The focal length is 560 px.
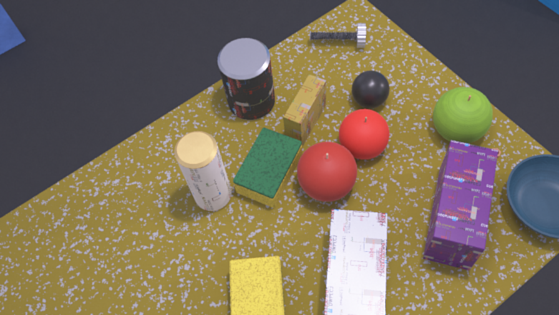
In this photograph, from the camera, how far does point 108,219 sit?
0.79 meters

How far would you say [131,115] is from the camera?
6.376ft

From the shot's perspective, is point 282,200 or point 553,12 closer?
point 282,200

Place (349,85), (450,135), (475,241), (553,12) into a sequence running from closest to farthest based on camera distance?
(475,241) → (450,135) → (349,85) → (553,12)

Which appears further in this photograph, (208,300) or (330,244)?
(208,300)

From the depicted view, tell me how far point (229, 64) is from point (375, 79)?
21.3 centimetres

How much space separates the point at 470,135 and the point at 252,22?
148.5 cm

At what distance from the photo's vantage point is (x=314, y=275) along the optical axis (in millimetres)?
728

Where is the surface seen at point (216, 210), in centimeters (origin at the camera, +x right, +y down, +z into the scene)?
(-8.9, 7.4, 77.9)

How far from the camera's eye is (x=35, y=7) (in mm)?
2236

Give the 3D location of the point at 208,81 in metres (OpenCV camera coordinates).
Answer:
(-0.254, -0.272, 1.996)

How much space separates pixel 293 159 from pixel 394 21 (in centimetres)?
145.8

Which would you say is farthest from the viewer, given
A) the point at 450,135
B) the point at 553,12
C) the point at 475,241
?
the point at 553,12

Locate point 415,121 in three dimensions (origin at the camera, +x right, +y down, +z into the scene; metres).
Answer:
(0.204, -0.054, 0.834)

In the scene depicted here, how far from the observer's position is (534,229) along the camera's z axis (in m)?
0.70

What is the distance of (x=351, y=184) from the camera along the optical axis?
738mm

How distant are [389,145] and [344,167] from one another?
0.405 ft

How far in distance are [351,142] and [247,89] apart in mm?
163

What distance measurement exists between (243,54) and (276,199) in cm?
20.7

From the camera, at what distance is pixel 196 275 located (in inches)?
29.07

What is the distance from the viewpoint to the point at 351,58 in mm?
900

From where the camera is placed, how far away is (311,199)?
78.2 cm

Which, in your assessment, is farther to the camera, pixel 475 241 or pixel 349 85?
pixel 349 85
